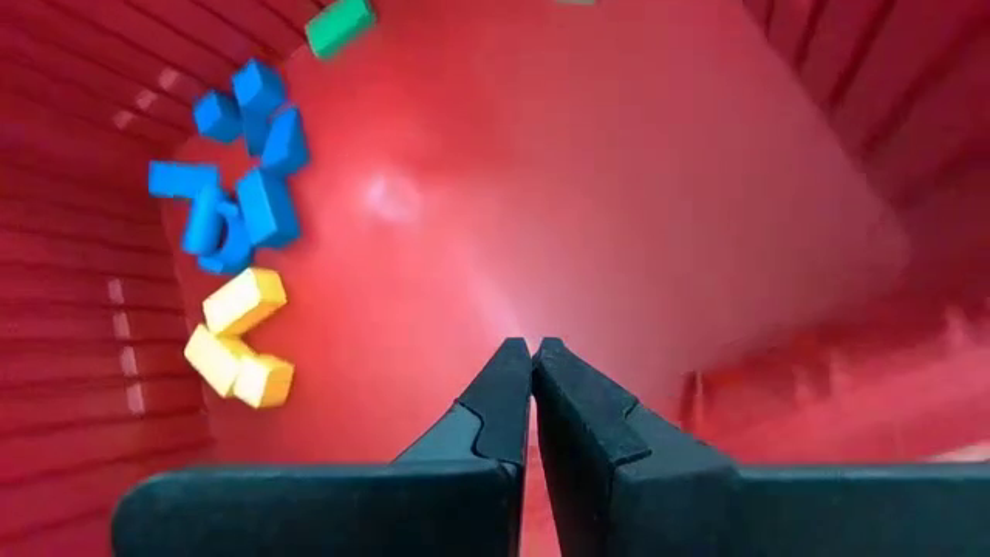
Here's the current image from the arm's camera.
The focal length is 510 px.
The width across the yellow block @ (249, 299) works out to 3 cm.
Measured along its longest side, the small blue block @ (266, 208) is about 5 cm.
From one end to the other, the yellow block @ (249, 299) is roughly 5 cm.
